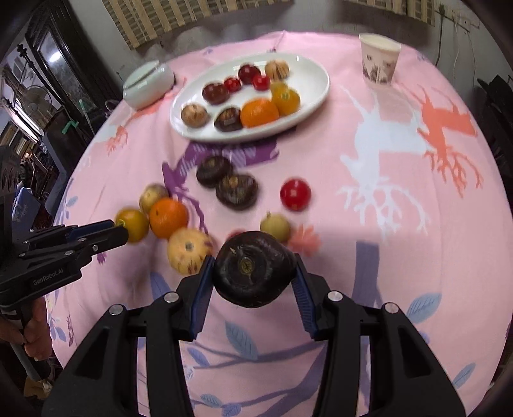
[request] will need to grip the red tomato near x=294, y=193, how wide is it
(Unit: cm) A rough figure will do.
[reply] Around 3 cm
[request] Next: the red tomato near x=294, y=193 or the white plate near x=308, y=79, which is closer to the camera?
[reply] The red tomato
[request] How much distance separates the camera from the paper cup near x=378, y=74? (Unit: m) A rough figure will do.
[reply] Around 0.21 m
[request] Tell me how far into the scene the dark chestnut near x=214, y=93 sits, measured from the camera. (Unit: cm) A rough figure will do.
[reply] Around 27 cm
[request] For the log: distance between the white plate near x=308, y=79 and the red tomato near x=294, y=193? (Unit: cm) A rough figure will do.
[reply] Around 22 cm
